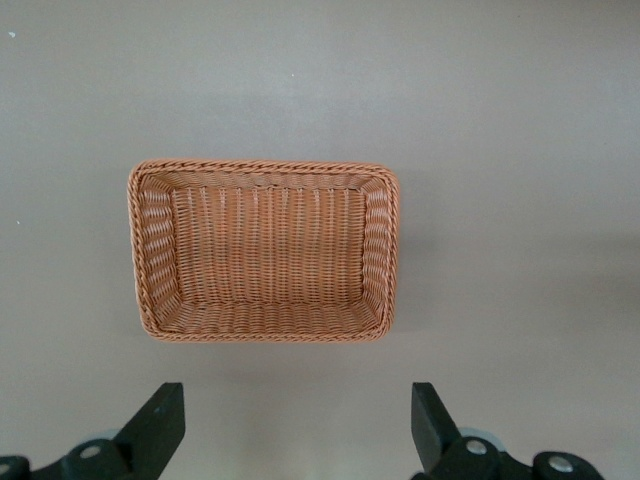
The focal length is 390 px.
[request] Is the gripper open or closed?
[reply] The gripper is open, with its two black fingers spread wide apart.
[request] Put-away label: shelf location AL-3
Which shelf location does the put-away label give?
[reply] The label gives shelf location AL-3.
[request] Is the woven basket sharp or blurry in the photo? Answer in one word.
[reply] Sharp
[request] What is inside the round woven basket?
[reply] The basket is rectangular rather than round, and it is empty.
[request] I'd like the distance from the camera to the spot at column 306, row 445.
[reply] about 64 centimeters
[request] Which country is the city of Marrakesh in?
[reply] Morocco
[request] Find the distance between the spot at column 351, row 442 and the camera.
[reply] about 64 centimeters
